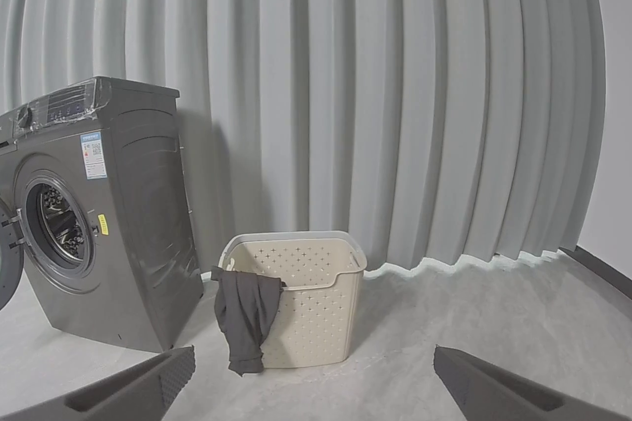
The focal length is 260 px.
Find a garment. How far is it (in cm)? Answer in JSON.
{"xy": [246, 298], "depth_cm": 56.6}
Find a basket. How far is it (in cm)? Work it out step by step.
Pixel: (319, 267)
Opposite edges: (292, 232), (296, 367)
Span in the image = sqrt((296 - 292)^2 + (367 - 232)^2) = 135 px
Actual span: about 41.9 cm
Depth = focal length * actual span / span in the image = 260 * 41.9 / 135 = 80.7 cm
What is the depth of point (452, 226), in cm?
116.7
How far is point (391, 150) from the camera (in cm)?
103.8
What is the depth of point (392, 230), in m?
1.19
